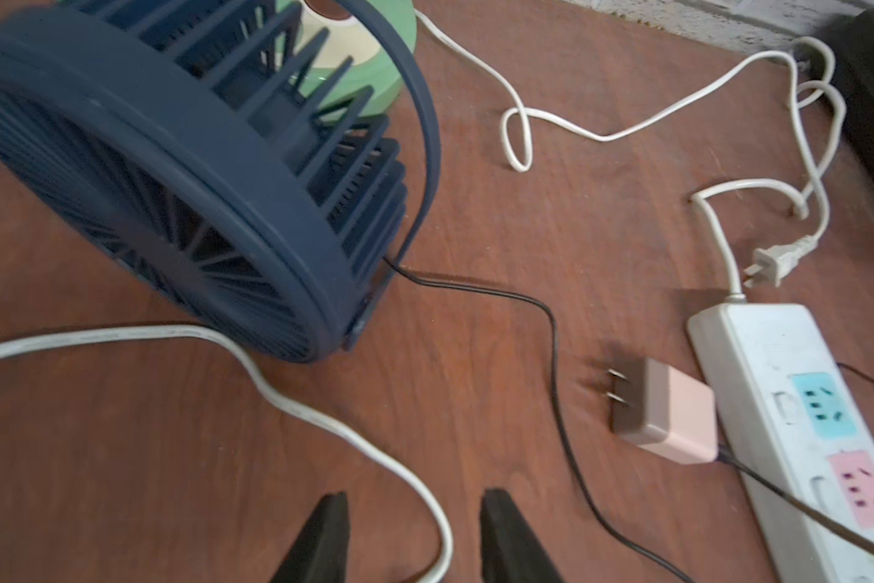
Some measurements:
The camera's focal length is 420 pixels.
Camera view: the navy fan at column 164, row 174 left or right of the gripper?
Left for the navy fan at column 164, row 174.
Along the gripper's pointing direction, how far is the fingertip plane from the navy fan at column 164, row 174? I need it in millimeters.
Something like 24 mm.
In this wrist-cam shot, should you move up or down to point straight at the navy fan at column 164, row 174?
Up, in its own frame.
